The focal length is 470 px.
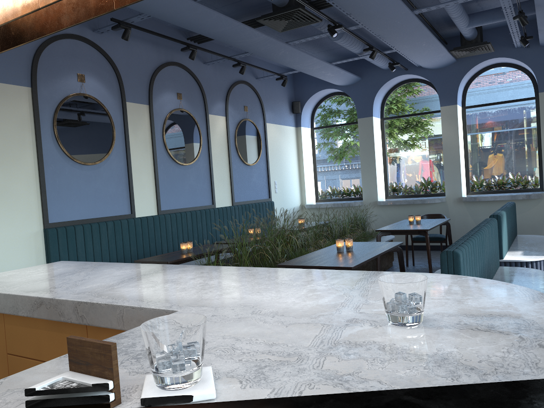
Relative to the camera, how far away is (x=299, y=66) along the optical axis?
25.6 feet

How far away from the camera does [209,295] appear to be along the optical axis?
1.51 metres

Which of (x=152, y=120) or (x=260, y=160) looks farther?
(x=260, y=160)

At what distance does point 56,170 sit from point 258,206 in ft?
13.3

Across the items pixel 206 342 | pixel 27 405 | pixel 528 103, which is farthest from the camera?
pixel 528 103

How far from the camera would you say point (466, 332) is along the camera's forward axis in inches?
38.5

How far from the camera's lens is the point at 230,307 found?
1.33 metres

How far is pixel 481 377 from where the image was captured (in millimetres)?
760

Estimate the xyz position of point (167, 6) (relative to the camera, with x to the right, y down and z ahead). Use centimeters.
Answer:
(-110, -207, 493)

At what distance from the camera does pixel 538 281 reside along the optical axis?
4077 mm

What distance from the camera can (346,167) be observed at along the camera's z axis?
10279 mm

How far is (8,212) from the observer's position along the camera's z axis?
15.8 feet

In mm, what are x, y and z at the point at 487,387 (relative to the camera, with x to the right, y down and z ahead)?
(411, 350, 898)

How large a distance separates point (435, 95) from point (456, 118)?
0.86 meters

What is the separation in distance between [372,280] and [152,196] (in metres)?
5.37

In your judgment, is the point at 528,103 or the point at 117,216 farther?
the point at 528,103

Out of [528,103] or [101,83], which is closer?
[101,83]

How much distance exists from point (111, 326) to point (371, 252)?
127 inches

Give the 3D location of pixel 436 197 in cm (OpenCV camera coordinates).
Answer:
(316, -13, 906)

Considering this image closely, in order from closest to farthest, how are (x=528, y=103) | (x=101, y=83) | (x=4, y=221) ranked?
(x=4, y=221), (x=101, y=83), (x=528, y=103)

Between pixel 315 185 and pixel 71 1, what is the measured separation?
8.82m

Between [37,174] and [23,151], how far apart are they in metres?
0.28

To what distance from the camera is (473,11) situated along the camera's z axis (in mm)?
7284
